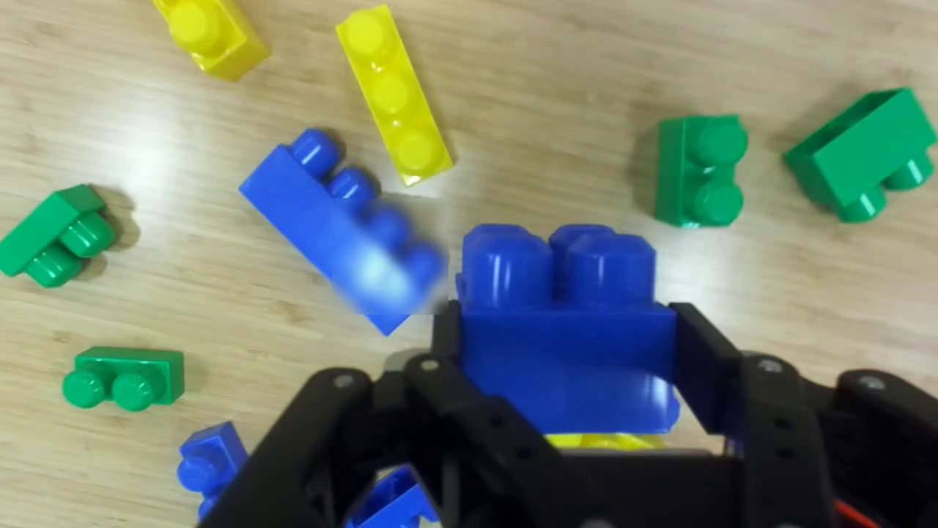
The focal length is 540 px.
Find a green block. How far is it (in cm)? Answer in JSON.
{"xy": [63, 233], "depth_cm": 32.7}
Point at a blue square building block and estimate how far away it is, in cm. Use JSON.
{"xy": [568, 327], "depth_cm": 14.9}
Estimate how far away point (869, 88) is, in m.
0.33
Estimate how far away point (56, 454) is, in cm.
38.7
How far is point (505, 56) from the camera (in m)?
0.33
